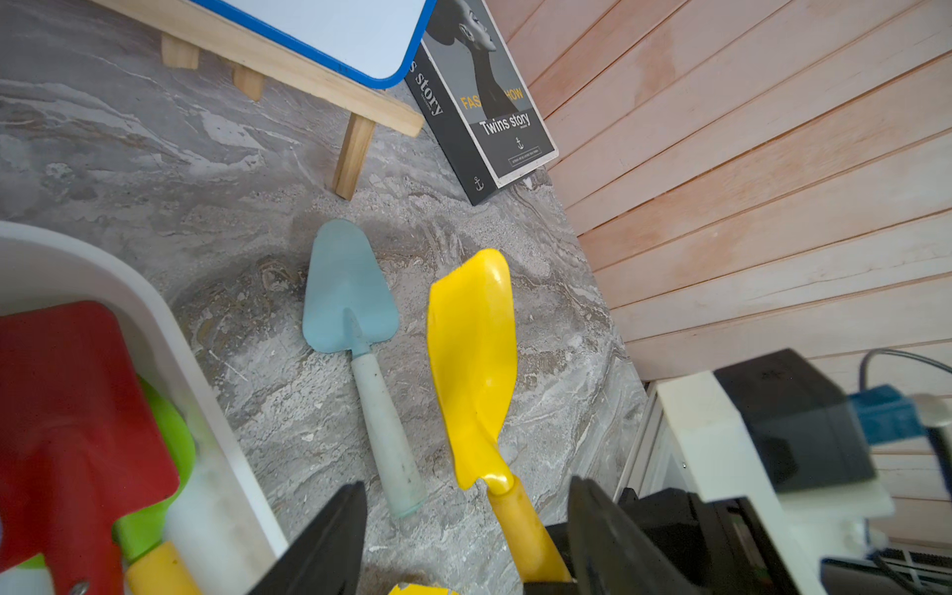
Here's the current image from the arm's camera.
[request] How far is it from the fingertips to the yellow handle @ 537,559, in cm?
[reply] about 9.0 cm
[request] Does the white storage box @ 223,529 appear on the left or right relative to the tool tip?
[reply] left
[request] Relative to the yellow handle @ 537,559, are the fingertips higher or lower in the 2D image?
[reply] higher
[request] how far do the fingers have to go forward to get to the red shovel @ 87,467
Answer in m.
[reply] about 0.036 m
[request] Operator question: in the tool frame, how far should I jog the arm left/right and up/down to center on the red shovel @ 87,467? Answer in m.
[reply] left by 0.165 m and down by 0.036 m
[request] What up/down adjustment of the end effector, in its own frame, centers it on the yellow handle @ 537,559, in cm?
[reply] down by 8.0 cm
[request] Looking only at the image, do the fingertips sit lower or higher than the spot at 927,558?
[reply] higher
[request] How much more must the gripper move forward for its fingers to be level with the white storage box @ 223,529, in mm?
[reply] about 44 mm
